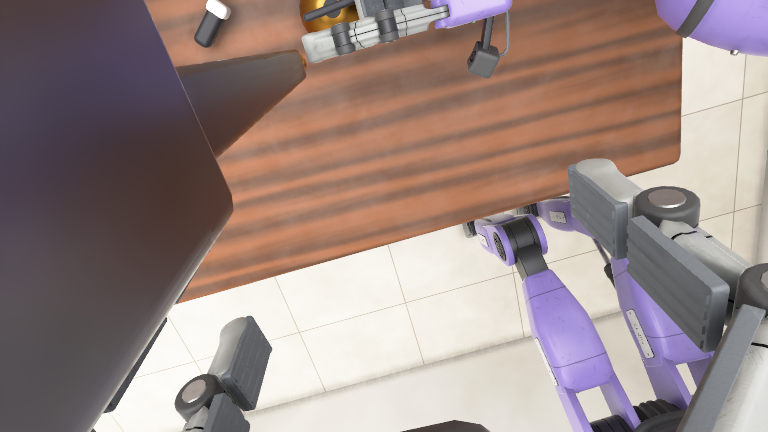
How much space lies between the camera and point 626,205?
0.381ft

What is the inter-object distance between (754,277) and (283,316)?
1.503 meters

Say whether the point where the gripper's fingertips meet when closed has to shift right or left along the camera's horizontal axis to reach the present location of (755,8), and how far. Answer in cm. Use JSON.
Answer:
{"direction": "right", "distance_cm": 24.8}

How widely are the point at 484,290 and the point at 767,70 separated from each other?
3.637 ft

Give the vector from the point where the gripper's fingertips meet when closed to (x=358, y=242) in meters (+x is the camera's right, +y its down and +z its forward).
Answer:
(-0.038, 0.028, 0.416)

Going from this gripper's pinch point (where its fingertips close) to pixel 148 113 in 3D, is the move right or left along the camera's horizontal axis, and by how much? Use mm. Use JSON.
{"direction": "left", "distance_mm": 40}

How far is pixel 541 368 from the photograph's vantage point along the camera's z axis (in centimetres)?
145.7

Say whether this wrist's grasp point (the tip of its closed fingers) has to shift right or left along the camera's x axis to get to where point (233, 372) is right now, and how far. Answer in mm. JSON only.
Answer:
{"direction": "left", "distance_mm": 56}

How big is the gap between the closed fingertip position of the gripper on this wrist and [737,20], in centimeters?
31.7

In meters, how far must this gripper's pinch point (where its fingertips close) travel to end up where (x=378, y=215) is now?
0.403

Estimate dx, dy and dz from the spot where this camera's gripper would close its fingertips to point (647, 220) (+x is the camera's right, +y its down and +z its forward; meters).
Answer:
(0.065, -0.007, -0.046)

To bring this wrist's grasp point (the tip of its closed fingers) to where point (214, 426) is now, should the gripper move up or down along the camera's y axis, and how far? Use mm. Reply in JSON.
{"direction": "down", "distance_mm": 57}

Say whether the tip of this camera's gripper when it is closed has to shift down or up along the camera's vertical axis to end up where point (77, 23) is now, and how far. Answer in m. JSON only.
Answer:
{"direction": "up", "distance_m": 0.033}

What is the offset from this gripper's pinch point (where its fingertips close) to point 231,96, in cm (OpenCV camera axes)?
(-5.4, -4.8, -1.5)

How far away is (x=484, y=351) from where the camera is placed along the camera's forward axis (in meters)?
1.598

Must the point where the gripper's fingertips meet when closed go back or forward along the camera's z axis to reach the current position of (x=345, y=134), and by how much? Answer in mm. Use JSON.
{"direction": "forward", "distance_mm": 358}

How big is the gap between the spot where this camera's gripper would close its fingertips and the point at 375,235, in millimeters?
415

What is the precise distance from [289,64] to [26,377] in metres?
0.279

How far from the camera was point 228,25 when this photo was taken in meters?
0.455

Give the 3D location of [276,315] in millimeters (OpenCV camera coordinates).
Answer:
(-381, 353, 1477)
